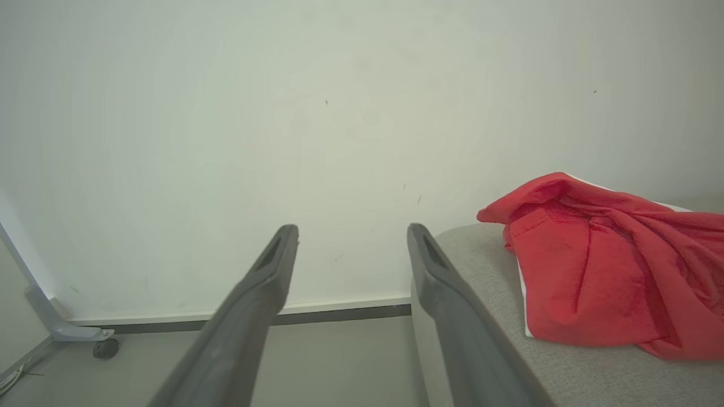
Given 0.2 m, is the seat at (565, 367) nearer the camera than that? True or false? False
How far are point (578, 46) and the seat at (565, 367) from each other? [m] They're about 0.601 m apart.
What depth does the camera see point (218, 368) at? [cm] 6.1 cm.
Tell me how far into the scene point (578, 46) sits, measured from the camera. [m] The camera is 0.519 m from point (578, 46).
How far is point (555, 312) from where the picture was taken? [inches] I'd say 10.2 in.
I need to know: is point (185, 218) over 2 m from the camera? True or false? False
